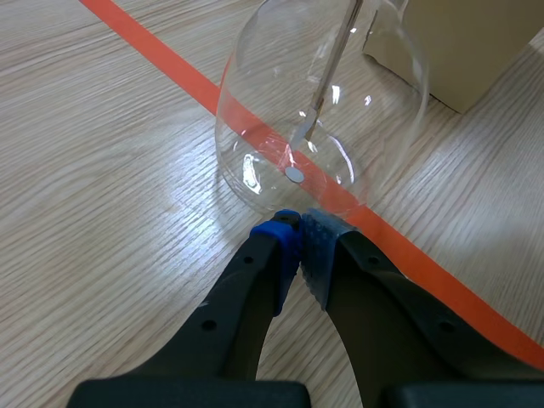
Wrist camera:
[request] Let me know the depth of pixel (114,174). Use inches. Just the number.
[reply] 7.0
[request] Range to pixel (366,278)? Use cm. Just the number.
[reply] 8.5
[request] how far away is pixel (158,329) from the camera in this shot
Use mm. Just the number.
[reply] 144
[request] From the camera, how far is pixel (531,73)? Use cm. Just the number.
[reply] 30.8
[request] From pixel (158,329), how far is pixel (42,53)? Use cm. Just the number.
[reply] 19.6
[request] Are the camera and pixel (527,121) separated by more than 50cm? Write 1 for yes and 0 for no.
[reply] 0
